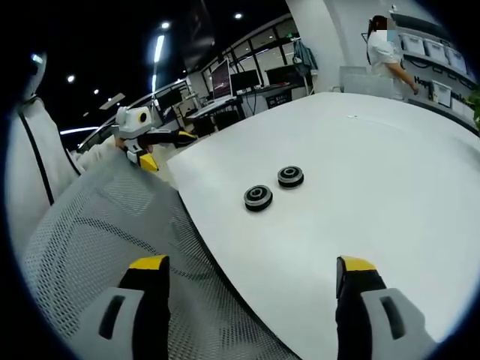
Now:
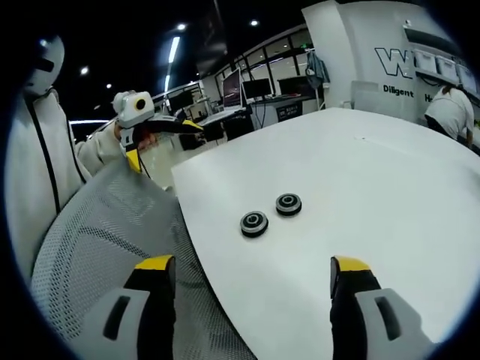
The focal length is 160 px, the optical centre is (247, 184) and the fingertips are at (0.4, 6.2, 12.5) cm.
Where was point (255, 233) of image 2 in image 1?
[259, 206]
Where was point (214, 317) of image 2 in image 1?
[224, 307]
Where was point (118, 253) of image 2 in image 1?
[116, 243]
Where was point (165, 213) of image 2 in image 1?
[165, 204]
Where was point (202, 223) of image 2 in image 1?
[204, 205]
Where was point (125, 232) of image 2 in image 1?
[123, 222]
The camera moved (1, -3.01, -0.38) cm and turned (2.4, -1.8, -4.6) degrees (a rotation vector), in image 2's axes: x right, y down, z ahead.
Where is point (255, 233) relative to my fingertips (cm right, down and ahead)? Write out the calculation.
In image 1: (259, 206)
Lens distortion: too large to triangulate
Estimated depth ≈ 22.8 cm
Right of the camera ≈ 1.2 cm
Down from the camera ≈ 7.3 cm
From the fingertips = (right, down, depth) - fingertips = (1.2, 7.3, 22.8) - (0.4, 6.2, 12.5) = (0.8, 1.1, 10.3) cm
Between the fingers? no
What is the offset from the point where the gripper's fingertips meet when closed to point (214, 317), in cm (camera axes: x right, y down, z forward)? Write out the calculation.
In image 1: (224, 307)
Lens distortion: too large to triangulate
Estimated depth ≈ 15.0 cm
Right of the camera ≈ -4.2 cm
Down from the camera ≈ 17.4 cm
From the fingertips = (right, down, depth) - fingertips = (-4.2, 17.4, 15.0) - (0.4, 6.2, 12.5) = (-4.6, 11.2, 2.5) cm
Between the fingers? no
